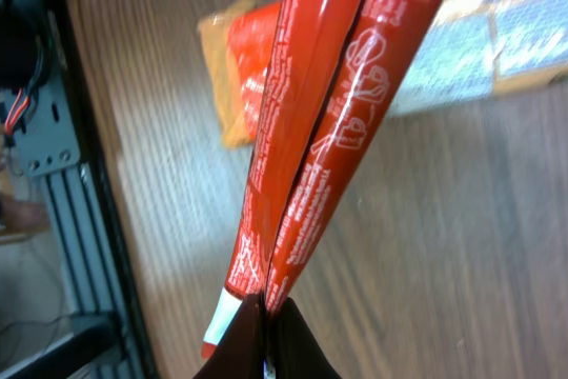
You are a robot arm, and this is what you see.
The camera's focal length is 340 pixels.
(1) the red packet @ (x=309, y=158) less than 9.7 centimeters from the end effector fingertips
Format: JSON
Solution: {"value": true}
